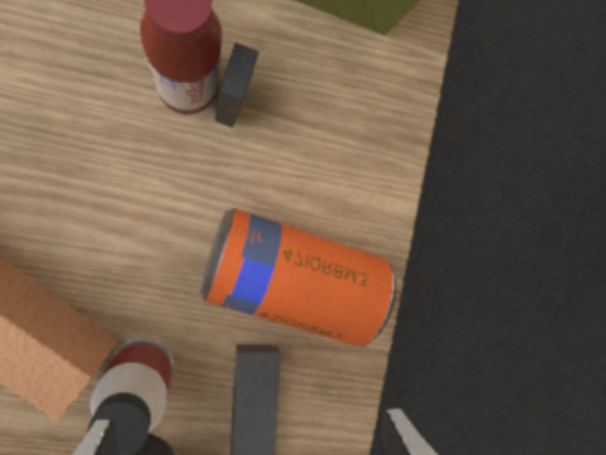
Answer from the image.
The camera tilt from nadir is 14°.
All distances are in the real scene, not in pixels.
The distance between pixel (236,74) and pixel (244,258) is 0.106m.
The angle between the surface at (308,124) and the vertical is 90°.
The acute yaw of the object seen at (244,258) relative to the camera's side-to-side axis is 19°.
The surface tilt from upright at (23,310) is 0°.
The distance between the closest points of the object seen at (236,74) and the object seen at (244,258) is 0.059m.
